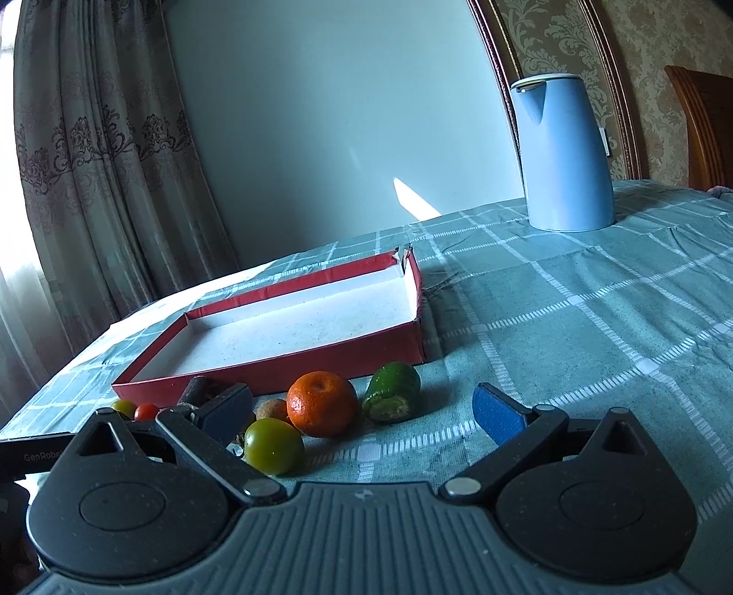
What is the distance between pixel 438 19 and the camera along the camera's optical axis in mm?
795

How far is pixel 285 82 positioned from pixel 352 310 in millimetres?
1109

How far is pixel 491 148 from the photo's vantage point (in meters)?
0.942

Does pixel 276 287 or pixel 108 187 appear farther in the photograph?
pixel 108 187

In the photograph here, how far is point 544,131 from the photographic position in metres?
0.372

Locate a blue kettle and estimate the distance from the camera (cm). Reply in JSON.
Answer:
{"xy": [566, 151], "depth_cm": 36.5}

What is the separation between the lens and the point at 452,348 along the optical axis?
248mm

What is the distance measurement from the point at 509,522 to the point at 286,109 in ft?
4.357

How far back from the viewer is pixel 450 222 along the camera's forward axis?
61.3 centimetres

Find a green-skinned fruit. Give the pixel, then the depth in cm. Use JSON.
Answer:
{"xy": [392, 392], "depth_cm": 18.8}

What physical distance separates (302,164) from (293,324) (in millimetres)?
973

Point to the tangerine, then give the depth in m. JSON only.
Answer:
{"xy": [322, 403], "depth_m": 0.190}

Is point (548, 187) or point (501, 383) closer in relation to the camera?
point (501, 383)

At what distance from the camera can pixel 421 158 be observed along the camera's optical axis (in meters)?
1.035

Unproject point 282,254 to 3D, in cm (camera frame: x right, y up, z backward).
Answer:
(-32.8, 21.2, -135.5)

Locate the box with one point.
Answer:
(321,366)

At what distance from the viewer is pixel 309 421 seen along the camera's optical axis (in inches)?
7.39

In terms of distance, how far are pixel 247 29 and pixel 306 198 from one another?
30.85 inches

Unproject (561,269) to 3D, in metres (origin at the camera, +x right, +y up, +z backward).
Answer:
(0.200, 0.037, -0.304)

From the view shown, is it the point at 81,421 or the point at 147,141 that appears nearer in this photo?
the point at 81,421

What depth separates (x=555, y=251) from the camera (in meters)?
0.358

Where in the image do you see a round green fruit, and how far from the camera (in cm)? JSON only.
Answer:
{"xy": [274, 446], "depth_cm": 17.1}
